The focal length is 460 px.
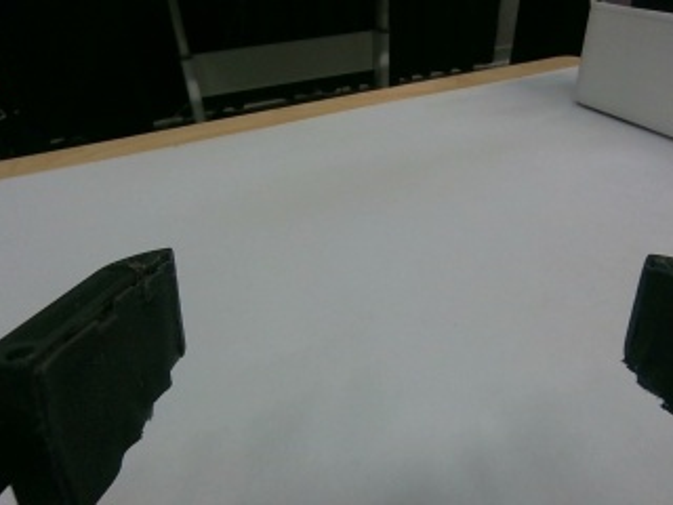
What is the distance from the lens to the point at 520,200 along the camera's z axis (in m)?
0.312

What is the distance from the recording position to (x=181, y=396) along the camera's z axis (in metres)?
0.199

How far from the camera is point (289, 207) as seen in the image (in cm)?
32.0

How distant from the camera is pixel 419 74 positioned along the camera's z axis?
8.043 feet

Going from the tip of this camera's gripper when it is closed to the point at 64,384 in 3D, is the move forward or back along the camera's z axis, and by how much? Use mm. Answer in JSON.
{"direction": "back", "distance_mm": 50}

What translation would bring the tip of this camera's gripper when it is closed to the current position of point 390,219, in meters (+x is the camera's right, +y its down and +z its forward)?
(0.020, -0.024, 0.190)

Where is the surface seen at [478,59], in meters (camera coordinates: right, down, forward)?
(0.797, -1.080, 2.516)

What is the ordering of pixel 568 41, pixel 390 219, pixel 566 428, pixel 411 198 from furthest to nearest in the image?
1. pixel 568 41
2. pixel 411 198
3. pixel 390 219
4. pixel 566 428

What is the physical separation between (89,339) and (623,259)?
0.278 m

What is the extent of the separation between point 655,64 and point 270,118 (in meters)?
0.370

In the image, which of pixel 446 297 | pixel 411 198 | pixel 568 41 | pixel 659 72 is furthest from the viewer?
pixel 568 41

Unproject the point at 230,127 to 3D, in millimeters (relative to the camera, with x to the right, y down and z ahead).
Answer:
(-113, -133, 493)

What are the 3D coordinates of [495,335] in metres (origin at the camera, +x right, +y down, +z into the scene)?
(0.077, 0.040, 0.216)

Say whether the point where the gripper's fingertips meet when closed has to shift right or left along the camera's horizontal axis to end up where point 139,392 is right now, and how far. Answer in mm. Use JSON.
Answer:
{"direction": "left", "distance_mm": 49}

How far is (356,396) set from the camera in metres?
0.194

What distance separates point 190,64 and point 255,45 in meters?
0.244

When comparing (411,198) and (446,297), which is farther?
(411,198)

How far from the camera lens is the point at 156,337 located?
83mm

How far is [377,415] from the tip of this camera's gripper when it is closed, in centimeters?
9.9

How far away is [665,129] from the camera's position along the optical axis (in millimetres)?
379

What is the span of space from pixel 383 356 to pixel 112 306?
0.508 ft

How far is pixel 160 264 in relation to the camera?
85 millimetres

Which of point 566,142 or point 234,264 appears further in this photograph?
point 566,142

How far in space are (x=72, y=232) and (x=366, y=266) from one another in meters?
0.196

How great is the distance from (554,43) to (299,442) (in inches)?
55.93

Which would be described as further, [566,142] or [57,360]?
[566,142]

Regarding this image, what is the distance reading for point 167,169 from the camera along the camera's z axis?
1.234 ft
